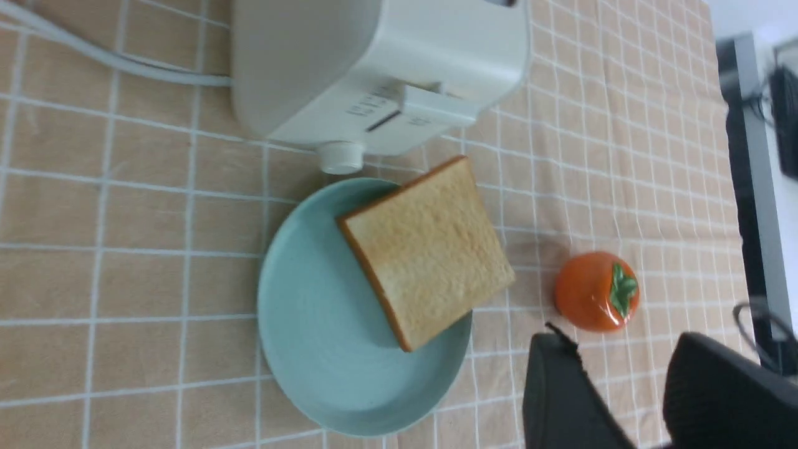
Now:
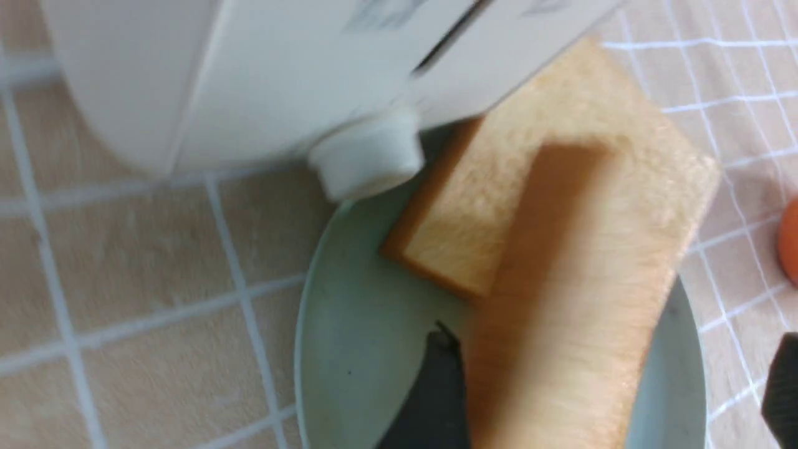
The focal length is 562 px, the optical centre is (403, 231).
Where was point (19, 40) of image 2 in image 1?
[206, 61]
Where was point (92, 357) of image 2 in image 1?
[198, 199]
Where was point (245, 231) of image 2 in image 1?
[273, 172]
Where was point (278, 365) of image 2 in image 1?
[271, 235]
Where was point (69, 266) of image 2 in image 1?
[200, 161]
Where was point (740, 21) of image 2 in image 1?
[581, 153]
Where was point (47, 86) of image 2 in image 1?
[215, 88]
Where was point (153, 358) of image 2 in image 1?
[221, 211]
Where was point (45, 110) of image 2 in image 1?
[208, 93]
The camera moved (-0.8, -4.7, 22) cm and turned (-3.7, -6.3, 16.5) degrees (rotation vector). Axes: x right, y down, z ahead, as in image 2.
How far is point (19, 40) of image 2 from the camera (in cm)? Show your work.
Same point in image 1: (206, 61)
Lens distortion: small
With the camera's turn undone = (206, 61) rotated by (3.7, 6.3, -16.5) degrees = (225, 82)
Shift in x = 225 − 19 = 206 px
Pixels from centre = 225 − 403 = -178 px
Depth = (focal length × move right − pixels from centre × move ahead) ÷ shift = (562 × (-0.8) − (-178) × 22) ÷ 206 = (-449.6 − (-3916)) ÷ 206 = 3466.4 ÷ 206 = 16.8 cm
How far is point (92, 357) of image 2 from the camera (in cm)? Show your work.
Same point in image 1: (198, 199)
Lens distortion: small
With the camera's turn undone = (198, 199) rotated by (3.7, 6.3, -16.5) degrees = (259, 214)
Shift in x = 259 − 92 = 167 px
Pixels from centre = 259 − 403 = -144 px
Depth = (focal length × move right − pixels from centre × move ahead) ÷ shift = (562 × (-0.8) − (-144) × 22) ÷ 167 = (-449.6 − (-3168)) ÷ 167 = 2718.4 ÷ 167 = 16.3 cm
